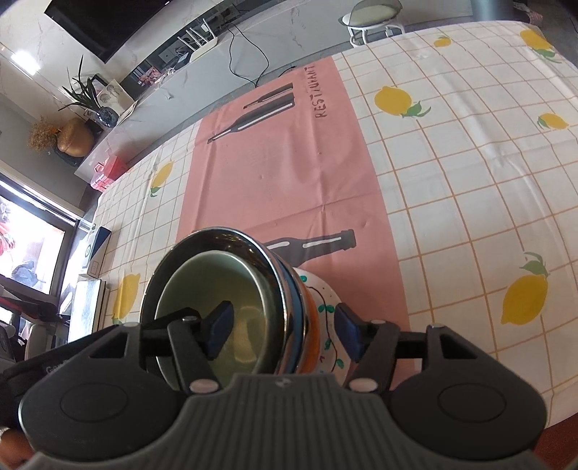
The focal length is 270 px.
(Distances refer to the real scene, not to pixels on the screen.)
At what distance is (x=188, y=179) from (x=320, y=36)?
1201mm

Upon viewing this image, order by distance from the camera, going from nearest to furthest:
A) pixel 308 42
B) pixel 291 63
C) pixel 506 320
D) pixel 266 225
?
pixel 506 320, pixel 266 225, pixel 308 42, pixel 291 63

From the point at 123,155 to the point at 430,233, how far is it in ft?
7.039

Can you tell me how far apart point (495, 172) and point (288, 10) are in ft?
4.320

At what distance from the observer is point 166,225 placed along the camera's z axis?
0.419 metres

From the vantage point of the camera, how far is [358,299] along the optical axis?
227 mm

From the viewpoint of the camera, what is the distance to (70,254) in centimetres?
197.3

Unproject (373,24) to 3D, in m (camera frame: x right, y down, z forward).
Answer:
(0.370, -0.912, 0.806)

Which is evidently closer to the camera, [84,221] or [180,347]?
[180,347]

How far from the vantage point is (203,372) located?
0.202 feet

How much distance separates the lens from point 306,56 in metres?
1.199

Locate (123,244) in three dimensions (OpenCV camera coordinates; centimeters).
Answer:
(-33.0, 0.2, 48.5)

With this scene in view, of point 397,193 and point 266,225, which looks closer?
point 397,193

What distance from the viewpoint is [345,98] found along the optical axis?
335 mm

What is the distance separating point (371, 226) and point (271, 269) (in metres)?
0.141

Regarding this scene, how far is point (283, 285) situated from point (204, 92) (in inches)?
63.59

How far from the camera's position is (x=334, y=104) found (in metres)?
0.341

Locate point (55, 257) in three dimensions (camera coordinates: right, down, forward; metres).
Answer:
(-2.250, 0.142, 1.943)

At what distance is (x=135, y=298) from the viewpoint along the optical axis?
38.9cm

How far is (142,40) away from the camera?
1171 millimetres

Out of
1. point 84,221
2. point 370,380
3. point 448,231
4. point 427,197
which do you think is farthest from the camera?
point 84,221

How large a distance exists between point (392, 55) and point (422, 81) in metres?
0.095

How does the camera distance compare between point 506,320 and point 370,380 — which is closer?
point 370,380
